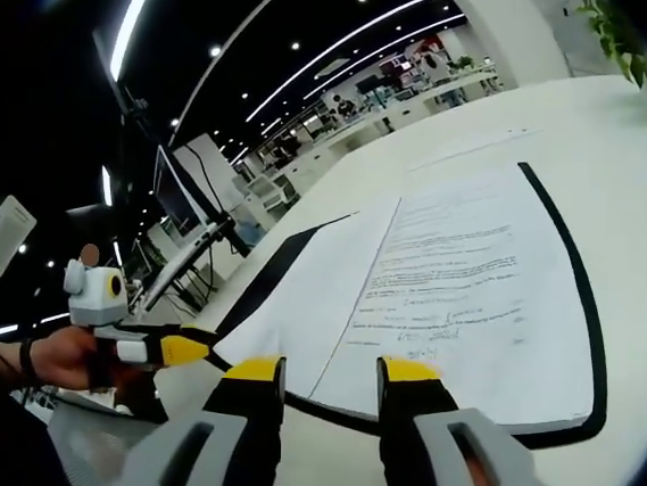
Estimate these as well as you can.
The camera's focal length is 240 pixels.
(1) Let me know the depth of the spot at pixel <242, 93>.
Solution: I'd estimate 159.8 in.
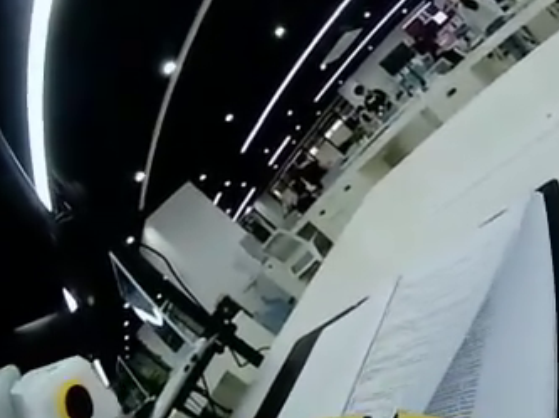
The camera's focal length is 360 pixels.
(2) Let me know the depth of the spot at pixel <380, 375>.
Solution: I'd estimate 10.0 in.
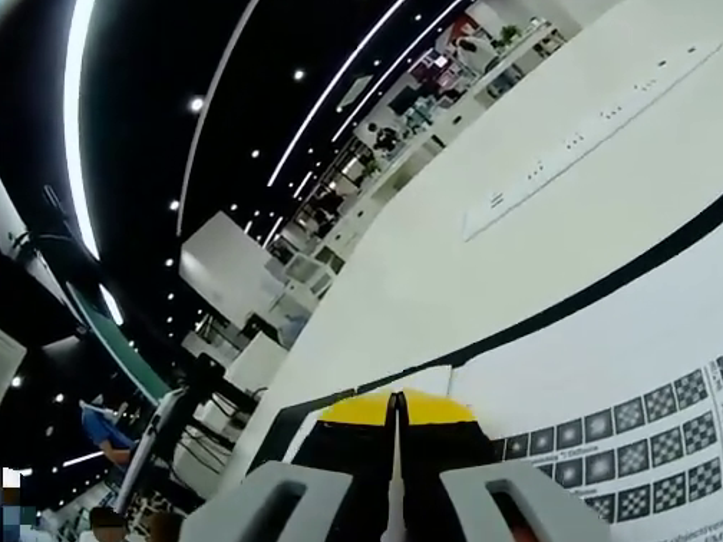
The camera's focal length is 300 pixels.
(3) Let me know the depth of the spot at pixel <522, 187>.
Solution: I'd estimate 8.2 in.
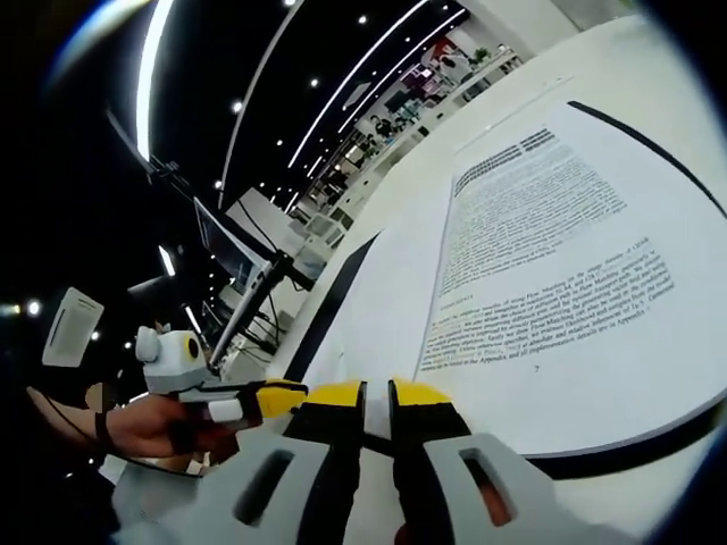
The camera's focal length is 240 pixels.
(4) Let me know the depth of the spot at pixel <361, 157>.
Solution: I'd estimate 205.4 in.
